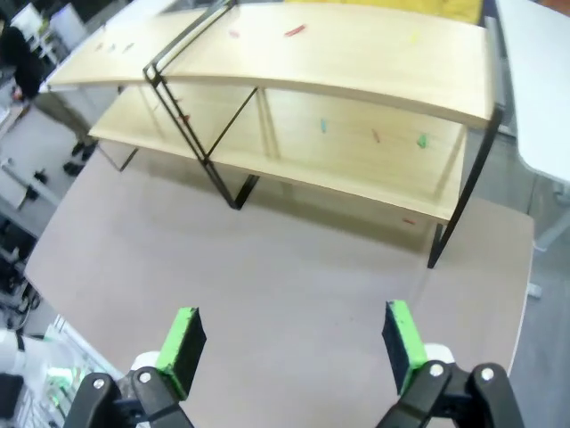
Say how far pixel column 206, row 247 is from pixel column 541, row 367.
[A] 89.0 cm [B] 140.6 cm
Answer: [B] 140.6 cm
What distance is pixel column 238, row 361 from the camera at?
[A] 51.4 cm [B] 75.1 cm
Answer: [A] 51.4 cm
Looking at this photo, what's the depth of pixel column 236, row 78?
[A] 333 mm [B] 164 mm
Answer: [A] 333 mm
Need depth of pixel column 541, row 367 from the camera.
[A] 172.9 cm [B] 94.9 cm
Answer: [B] 94.9 cm
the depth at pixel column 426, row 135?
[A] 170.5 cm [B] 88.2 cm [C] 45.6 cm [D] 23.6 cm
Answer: [C] 45.6 cm
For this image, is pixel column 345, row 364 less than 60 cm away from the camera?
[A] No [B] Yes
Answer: [B] Yes
